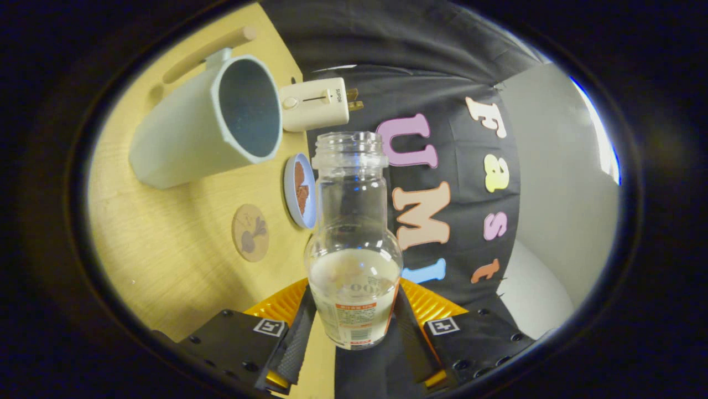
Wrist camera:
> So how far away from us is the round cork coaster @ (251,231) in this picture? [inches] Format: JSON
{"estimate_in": 8.5}
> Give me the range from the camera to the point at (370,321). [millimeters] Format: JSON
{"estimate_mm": 98}
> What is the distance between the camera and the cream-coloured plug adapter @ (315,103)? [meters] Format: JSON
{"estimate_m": 0.337}
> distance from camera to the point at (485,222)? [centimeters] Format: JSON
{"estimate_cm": 93.2}
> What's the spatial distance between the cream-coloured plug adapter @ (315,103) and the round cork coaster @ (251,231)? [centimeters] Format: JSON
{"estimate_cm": 33.1}
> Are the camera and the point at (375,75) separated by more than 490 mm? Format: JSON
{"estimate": true}
